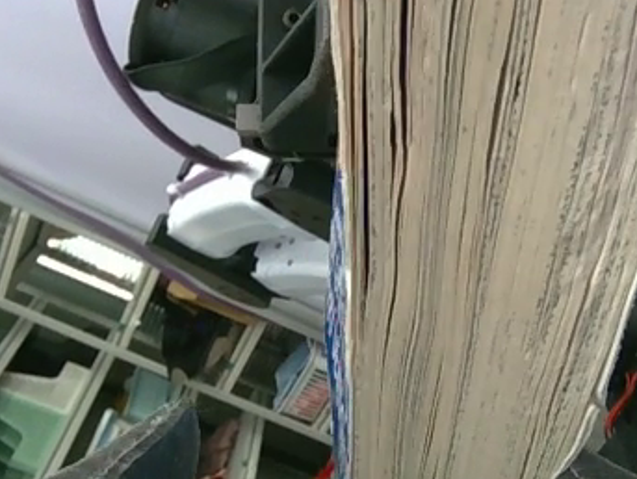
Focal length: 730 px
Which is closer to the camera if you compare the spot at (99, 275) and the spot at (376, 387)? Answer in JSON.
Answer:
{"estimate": "spot at (376, 387)"}
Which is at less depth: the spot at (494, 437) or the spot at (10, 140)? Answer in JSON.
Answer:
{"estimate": "spot at (494, 437)"}
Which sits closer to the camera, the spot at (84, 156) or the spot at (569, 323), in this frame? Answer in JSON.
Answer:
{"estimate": "spot at (569, 323)"}
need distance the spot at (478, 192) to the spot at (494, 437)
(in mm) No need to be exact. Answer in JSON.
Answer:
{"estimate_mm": 35}
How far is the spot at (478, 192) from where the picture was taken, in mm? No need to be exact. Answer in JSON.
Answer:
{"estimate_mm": 82}
